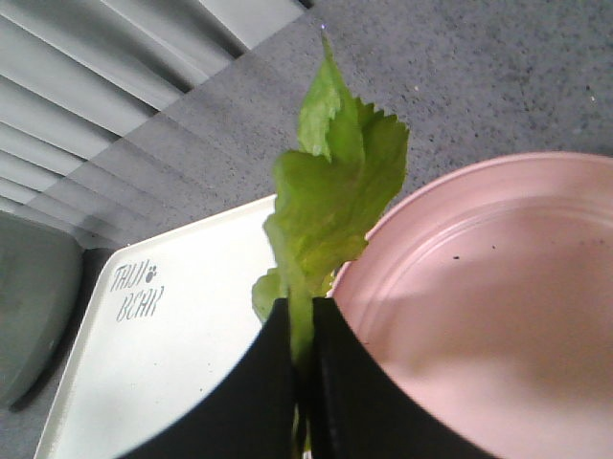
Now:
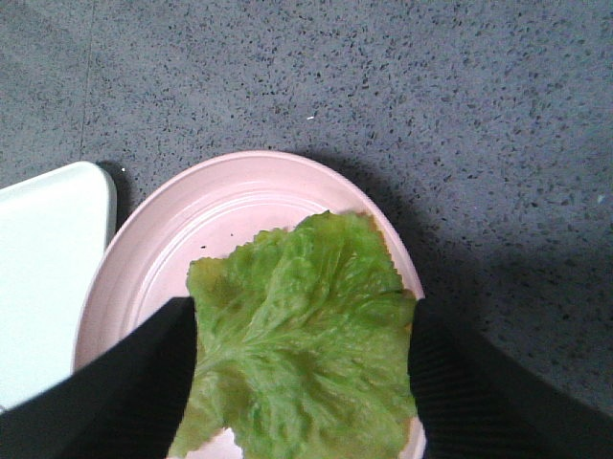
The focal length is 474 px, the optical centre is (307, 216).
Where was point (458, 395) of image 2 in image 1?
on the gripper
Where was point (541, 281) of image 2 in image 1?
out of view
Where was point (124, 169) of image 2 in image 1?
hidden
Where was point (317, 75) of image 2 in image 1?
[582, 88]
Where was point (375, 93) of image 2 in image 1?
out of view
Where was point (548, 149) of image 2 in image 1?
out of view
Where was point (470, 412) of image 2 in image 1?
on the gripper
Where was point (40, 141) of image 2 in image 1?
hidden
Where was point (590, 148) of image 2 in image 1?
out of view
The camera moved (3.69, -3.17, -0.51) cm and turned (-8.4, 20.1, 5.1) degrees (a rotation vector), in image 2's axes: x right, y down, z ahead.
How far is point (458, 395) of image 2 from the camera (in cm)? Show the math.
Same point in image 1: it moves with the camera, so can't triangulate
Estimated depth ≈ 9.1 cm
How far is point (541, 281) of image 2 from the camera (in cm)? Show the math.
Same point in image 1: out of view, so can't triangulate
Estimated depth ≈ 19.5 cm
